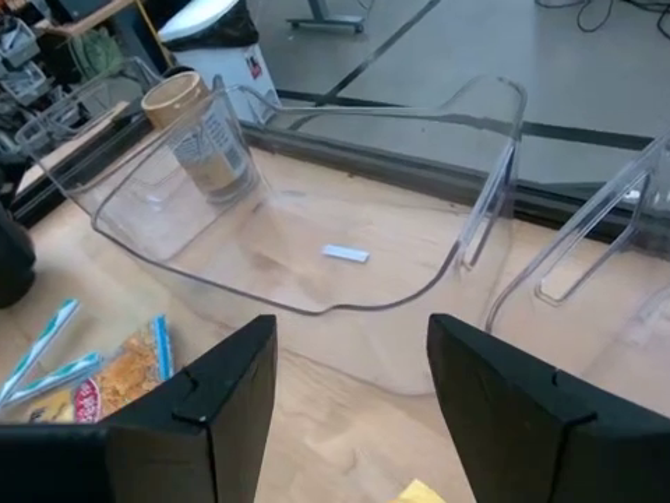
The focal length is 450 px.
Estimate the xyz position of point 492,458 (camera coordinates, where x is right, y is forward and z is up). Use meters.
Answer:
(0.027, 0.078, -0.036)

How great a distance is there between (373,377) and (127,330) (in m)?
0.223

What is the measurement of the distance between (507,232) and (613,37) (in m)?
2.054

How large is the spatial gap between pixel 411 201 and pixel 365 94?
1999 millimetres

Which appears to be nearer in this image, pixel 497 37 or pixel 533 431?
pixel 533 431

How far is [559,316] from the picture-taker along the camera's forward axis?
0.873ft

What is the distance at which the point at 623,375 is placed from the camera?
0.771ft

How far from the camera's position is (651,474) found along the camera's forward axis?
4.7 centimetres

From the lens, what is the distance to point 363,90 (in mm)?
2264

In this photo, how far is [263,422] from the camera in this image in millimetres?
88

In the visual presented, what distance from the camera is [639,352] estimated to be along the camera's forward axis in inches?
9.45

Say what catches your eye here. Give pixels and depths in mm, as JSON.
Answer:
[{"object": "paper cup", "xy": [194, 133], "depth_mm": 384}, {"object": "bin", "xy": [306, 210], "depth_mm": 402}]

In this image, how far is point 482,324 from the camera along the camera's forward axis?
0.911 feet

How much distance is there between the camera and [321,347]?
0.283 m

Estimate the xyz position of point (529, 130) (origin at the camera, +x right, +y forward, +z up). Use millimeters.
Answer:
(699, 1672, 435)

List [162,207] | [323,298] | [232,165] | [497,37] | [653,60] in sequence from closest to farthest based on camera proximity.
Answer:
[323,298], [162,207], [232,165], [653,60], [497,37]

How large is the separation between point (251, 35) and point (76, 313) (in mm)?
2016

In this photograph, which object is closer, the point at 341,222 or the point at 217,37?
the point at 341,222
